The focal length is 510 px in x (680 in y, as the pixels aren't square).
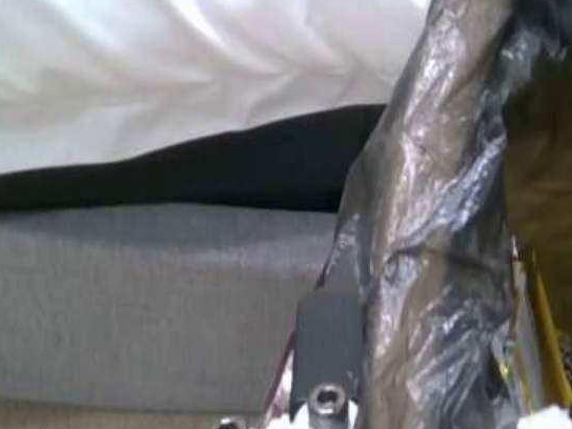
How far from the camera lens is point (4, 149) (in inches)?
12.70

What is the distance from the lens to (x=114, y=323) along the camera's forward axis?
45.2cm

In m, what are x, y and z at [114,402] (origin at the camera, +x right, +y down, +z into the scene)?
(-0.170, 0.141, 0.515)

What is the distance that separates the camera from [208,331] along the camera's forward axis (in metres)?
0.45

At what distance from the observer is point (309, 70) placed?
0.28 m

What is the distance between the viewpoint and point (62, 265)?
42.2 centimetres

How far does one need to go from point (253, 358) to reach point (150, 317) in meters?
0.10

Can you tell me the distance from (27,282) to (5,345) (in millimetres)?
74

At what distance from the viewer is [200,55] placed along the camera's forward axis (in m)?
0.27

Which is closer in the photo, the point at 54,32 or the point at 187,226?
the point at 54,32

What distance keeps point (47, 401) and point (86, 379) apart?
54 millimetres

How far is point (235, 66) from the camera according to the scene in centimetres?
27.2

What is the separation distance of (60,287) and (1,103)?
169mm

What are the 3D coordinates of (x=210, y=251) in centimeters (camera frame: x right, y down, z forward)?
(-5.8, 2.2, 40.4)

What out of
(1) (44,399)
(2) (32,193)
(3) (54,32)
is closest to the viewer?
(3) (54,32)

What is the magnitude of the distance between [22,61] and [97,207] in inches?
5.67

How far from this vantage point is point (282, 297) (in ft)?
1.40

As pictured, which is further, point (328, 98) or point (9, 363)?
point (9, 363)

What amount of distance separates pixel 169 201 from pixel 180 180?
3.0 centimetres

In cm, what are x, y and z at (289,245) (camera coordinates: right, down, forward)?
(0.3, 1.9, 40.6)

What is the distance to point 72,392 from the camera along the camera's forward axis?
509 mm

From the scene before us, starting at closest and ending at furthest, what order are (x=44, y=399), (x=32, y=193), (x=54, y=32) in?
1. (x=54, y=32)
2. (x=32, y=193)
3. (x=44, y=399)

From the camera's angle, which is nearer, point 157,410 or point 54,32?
point 54,32
